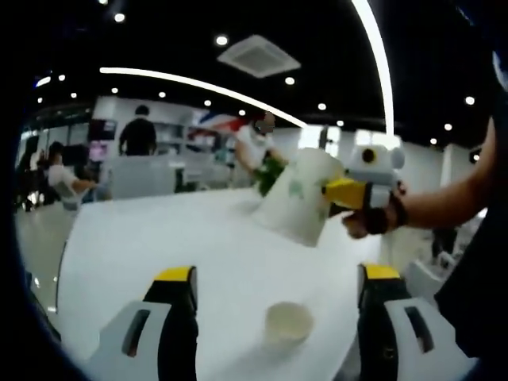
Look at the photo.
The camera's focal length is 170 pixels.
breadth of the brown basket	not in frame
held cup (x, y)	[295, 202]
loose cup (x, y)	[287, 324]
